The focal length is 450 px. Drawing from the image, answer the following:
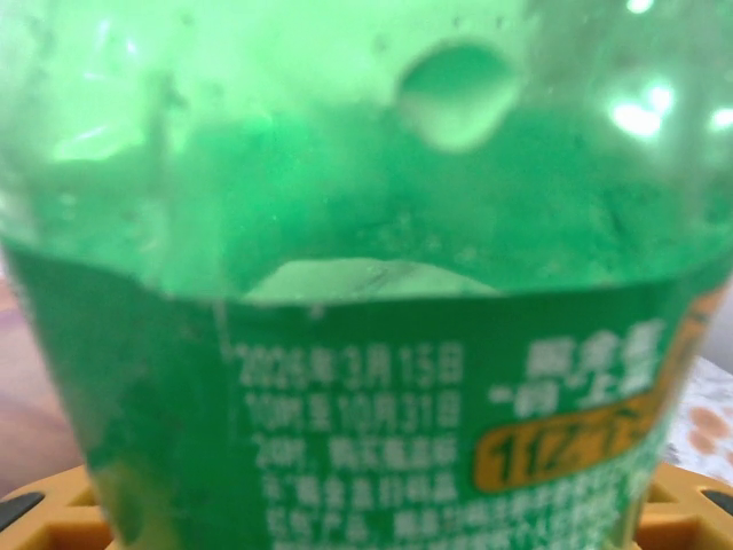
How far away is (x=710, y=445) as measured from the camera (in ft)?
1.864

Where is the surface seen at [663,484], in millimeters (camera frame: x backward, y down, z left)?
(-63, 30, -43)

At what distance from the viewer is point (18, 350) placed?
0.301 metres

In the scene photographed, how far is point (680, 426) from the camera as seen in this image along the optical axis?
58.5 cm

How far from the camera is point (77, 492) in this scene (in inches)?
2.55

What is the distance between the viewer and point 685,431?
581mm

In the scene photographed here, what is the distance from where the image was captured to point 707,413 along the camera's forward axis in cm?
60.6

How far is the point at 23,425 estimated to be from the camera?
12.69 inches

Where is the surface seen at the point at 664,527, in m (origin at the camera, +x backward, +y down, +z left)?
(-0.055, 0.031, -0.038)

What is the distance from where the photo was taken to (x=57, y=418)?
335 mm

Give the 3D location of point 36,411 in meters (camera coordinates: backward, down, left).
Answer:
(-0.324, 0.099, 0.236)

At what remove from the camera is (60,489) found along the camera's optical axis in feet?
0.216
